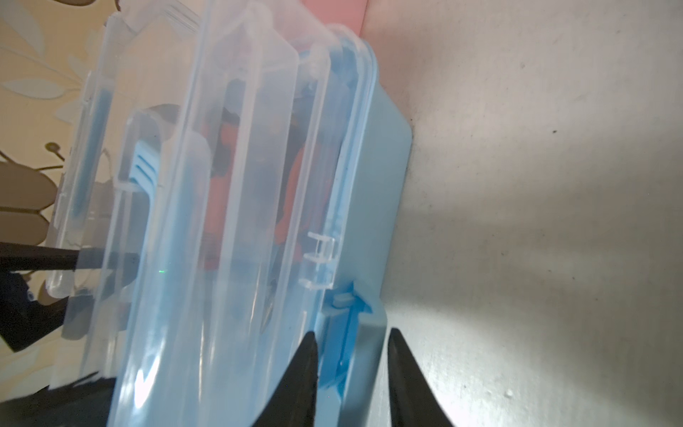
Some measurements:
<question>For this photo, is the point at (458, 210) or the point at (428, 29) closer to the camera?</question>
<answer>point at (458, 210)</answer>
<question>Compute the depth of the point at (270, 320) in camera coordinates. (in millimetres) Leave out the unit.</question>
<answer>104</answer>
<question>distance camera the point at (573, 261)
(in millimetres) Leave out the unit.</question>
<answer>109</answer>
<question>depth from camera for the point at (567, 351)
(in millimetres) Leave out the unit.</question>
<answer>107</answer>
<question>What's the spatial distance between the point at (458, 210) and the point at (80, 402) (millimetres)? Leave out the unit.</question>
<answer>202</answer>
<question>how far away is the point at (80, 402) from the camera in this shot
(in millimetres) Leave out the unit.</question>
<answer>106</answer>
